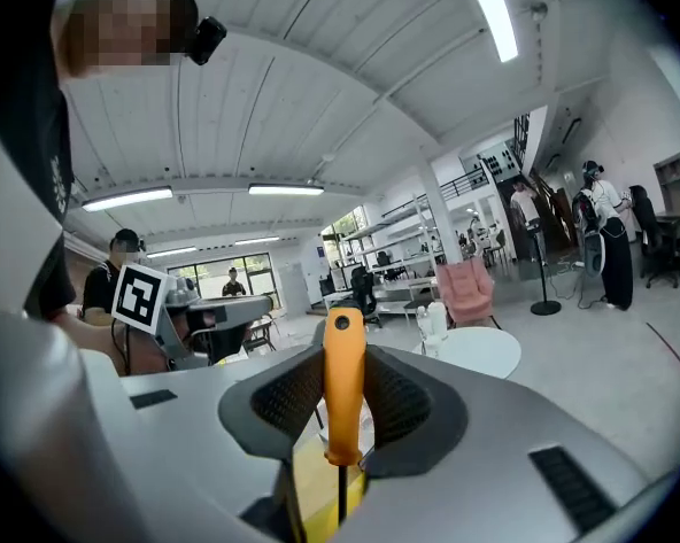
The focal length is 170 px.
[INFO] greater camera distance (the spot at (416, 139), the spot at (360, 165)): the spot at (360, 165)
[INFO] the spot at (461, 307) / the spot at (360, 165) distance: 9.1 ft
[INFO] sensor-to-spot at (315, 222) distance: 16.8 ft
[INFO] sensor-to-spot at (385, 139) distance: 7.2 ft
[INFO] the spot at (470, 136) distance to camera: 6.1 ft
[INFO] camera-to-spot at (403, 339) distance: 7.9 ft
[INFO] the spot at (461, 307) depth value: 5.7 ft
